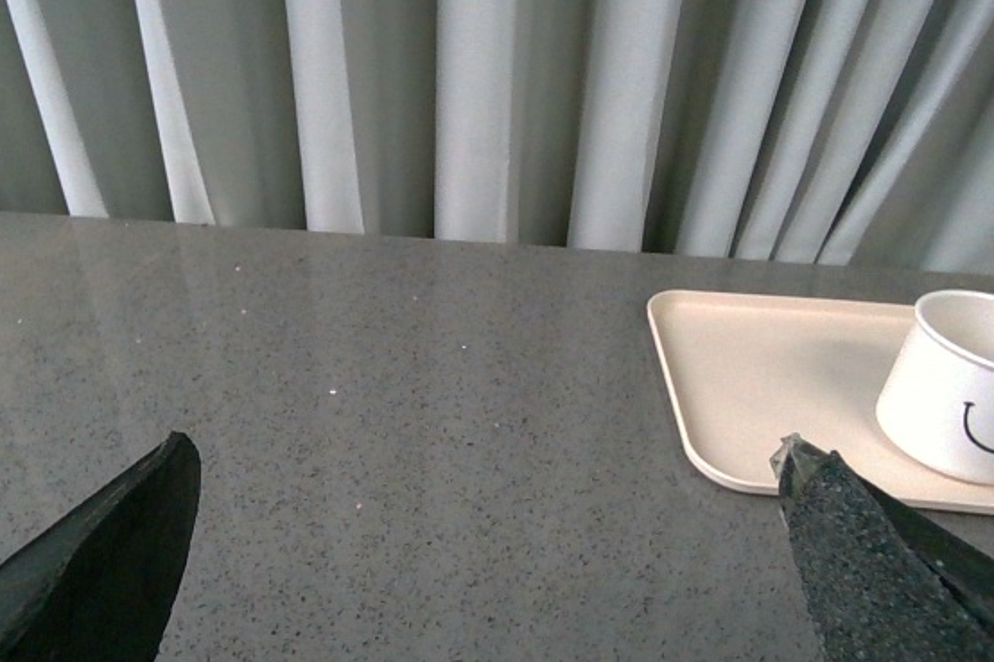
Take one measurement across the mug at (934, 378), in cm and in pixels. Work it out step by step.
True size ≈ 10.7 cm
Edge pixels: (934, 293), (934, 469)
Size in pixels = 469 - 293 = 176 px
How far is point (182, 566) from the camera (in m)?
0.10
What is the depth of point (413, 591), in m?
0.36
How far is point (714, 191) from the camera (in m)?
0.65
